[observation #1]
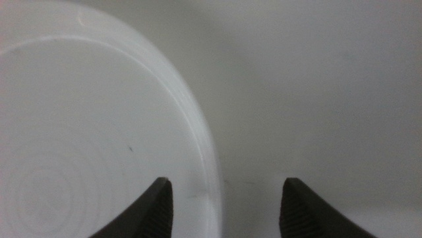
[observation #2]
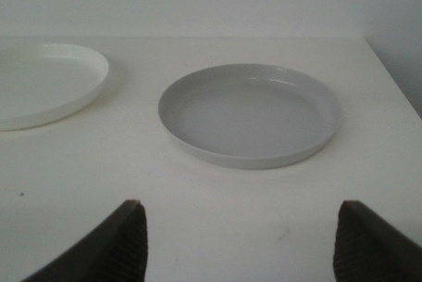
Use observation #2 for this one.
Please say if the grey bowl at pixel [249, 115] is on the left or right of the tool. right
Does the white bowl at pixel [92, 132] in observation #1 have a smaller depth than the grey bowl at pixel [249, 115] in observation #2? yes
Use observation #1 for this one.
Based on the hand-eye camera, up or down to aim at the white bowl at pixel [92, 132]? up
